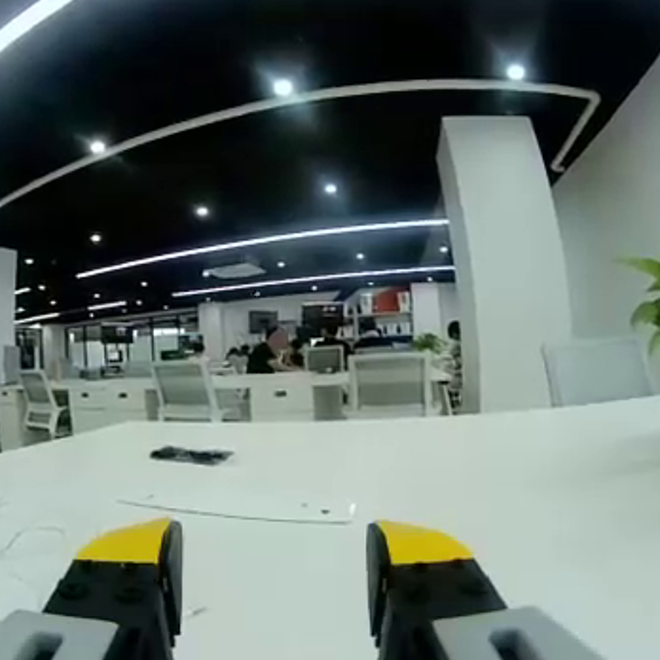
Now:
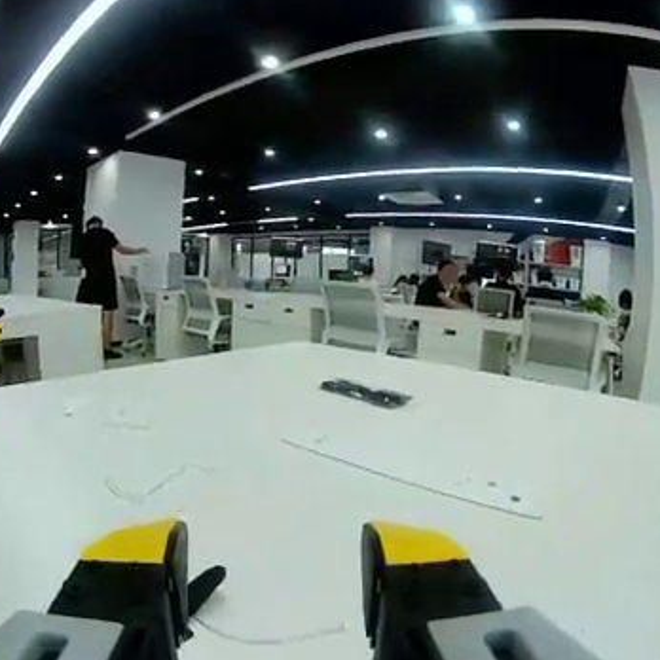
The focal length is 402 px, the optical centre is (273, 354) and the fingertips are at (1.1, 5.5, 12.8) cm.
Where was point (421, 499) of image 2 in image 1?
[248, 526]
